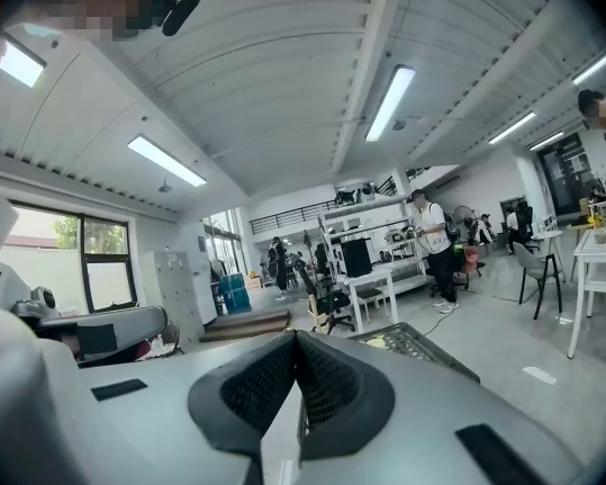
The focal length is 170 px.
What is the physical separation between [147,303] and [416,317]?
4.091 meters

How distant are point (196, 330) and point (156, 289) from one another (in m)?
1.072

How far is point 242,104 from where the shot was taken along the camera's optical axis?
1.416m

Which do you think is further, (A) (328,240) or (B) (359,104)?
(A) (328,240)

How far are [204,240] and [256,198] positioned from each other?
86.14 inches

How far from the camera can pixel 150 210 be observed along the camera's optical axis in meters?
2.543

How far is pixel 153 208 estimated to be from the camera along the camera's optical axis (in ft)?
8.668

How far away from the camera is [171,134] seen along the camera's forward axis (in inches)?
55.83

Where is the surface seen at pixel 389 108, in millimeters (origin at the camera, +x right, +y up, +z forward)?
(916, 1423, 1429)

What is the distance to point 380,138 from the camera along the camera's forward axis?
2.546 m

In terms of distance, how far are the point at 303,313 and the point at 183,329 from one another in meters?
2.216

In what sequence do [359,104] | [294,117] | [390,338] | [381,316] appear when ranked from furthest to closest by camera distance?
1. [381,316]
2. [294,117]
3. [359,104]
4. [390,338]

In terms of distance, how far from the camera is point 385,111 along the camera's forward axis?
4.876ft

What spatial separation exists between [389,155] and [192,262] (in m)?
5.098

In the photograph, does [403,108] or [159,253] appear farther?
[159,253]

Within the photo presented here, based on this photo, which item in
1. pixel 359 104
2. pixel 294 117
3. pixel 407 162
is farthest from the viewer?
pixel 407 162

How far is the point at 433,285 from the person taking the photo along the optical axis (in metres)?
2.524

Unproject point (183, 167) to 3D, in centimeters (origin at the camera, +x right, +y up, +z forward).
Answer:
(-131.9, 85.3, 157.6)

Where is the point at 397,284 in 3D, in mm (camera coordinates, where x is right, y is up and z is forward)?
(1821, -789, 2973)

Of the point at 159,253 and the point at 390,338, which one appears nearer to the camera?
the point at 390,338

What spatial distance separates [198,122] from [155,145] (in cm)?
55.2

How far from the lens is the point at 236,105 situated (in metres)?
1.407

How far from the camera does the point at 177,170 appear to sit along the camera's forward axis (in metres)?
1.569
